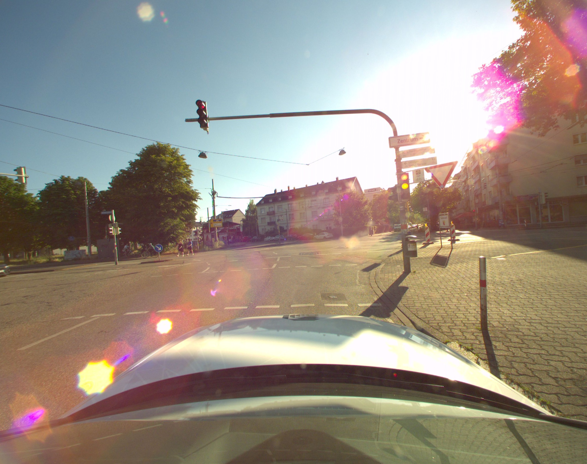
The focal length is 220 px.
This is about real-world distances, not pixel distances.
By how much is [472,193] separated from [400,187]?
60422 mm

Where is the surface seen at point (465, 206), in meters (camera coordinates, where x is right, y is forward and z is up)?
(45.25, 59.08, 6.47)

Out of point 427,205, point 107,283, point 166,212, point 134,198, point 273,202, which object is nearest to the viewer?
point 107,283

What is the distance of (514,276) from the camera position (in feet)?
17.2

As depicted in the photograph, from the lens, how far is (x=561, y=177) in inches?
1151

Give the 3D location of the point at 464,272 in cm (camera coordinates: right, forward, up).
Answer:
(462, 607, -113)

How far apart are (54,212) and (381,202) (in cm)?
8201

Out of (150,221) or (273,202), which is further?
(273,202)

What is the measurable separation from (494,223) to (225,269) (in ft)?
134

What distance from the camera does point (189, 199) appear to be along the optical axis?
32.5m

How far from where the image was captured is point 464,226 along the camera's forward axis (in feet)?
114

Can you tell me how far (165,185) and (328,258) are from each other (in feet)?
87.1

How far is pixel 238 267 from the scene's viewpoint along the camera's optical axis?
10167 mm

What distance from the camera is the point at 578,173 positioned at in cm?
2847

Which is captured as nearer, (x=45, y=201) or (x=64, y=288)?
(x=64, y=288)

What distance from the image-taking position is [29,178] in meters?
12.0

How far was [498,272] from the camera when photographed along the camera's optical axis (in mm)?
5700

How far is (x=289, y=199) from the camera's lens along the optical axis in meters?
74.7

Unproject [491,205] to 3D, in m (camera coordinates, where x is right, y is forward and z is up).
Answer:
(29.42, 33.34, 3.74)

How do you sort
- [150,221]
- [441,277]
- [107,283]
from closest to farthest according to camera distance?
[441,277] < [107,283] < [150,221]

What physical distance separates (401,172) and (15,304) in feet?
41.4

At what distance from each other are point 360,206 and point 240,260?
133ft

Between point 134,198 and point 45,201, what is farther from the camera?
point 45,201
